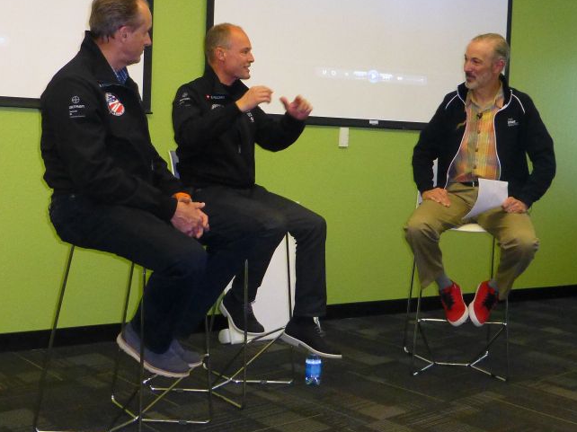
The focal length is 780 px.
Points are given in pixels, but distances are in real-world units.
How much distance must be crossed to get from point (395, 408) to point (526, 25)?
9.96 ft

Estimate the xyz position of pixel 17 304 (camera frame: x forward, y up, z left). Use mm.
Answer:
(3303, -373, 1149)

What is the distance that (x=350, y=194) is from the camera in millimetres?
4230

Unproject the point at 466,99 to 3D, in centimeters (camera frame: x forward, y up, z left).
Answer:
(340, 51, -77)

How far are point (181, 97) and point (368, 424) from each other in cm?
128

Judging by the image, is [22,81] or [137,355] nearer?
[137,355]

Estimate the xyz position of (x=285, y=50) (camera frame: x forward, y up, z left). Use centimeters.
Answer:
(387, 82, 2)

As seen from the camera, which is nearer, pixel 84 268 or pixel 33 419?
pixel 33 419

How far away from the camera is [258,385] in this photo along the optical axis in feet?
9.52

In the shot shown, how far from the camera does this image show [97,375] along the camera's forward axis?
2954 mm

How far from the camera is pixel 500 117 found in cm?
332

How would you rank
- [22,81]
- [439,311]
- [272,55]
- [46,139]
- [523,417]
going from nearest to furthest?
[46,139], [523,417], [22,81], [272,55], [439,311]

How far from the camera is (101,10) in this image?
223 centimetres

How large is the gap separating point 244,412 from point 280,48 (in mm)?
1951

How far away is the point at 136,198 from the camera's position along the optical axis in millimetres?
2156

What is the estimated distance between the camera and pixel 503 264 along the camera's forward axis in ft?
10.3

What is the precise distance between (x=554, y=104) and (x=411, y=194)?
130 cm

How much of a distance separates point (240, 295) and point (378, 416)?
663 mm

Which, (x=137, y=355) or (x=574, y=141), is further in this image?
(x=574, y=141)

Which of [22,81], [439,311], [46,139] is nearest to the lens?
[46,139]

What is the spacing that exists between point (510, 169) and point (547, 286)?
2.08 m

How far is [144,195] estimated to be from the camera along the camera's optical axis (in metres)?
2.17

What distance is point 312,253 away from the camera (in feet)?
9.39
